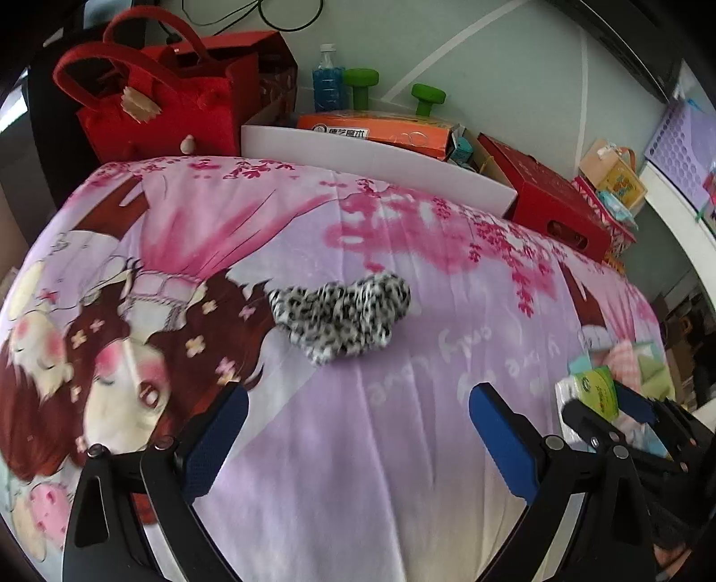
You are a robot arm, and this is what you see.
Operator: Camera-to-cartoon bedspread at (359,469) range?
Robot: 0.138 m
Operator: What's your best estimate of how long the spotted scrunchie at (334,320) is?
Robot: 0.073 m
